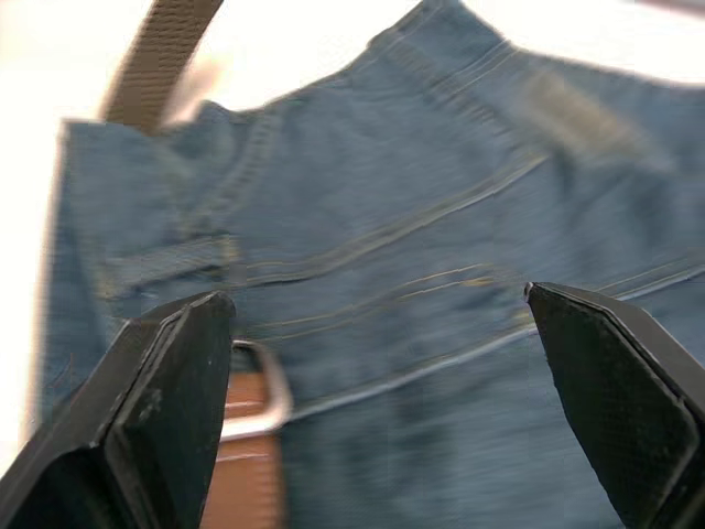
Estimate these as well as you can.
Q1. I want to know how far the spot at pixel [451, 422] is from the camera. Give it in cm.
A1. Roughly 16.8 cm from the viewpoint.

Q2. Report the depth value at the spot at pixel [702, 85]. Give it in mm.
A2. Roughly 331 mm.

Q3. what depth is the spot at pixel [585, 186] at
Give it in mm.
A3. The spot at pixel [585, 186] sits about 249 mm away.

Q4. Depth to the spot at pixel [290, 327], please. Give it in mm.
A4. Approximately 191 mm.

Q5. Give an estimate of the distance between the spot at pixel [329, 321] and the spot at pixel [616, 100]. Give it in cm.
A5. Around 28.2 cm.

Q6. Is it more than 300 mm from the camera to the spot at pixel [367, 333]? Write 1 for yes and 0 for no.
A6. 0

